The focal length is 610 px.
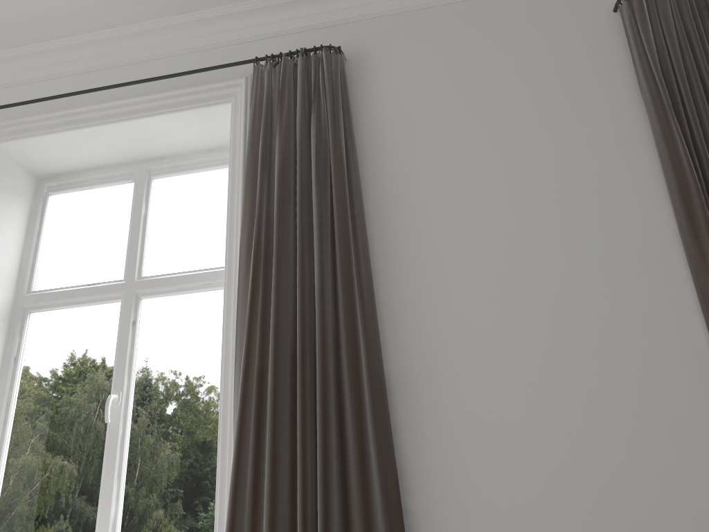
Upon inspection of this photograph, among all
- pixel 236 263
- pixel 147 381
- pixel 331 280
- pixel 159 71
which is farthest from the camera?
pixel 159 71

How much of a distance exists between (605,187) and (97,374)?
2.10 metres

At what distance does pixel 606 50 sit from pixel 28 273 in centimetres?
261

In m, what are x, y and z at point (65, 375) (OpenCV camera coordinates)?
(-1.22, 0.46, 2.59)

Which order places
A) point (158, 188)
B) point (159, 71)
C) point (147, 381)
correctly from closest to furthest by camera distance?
point (147, 381) → point (159, 71) → point (158, 188)

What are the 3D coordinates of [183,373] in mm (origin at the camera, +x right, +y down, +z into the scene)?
(-691, 433, 2487)

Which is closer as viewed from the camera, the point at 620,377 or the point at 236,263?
the point at 620,377

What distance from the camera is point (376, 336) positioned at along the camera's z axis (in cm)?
196

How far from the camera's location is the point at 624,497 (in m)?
1.69

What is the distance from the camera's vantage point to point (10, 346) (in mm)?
2657

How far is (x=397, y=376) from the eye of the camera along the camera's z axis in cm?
195

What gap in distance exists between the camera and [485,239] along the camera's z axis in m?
2.07

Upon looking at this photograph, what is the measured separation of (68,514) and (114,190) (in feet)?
4.71

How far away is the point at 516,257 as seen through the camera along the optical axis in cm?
203

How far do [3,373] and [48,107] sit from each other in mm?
1174

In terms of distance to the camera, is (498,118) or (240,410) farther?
(498,118)

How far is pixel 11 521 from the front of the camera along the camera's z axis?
7.81 ft

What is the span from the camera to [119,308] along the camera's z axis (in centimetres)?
266

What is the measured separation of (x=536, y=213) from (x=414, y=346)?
2.02 ft

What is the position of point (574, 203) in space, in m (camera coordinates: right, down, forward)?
(0.74, -0.21, 2.06)

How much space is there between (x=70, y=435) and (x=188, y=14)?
183 cm

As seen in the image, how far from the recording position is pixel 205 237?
107 inches

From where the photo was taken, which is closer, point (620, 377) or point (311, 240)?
point (620, 377)
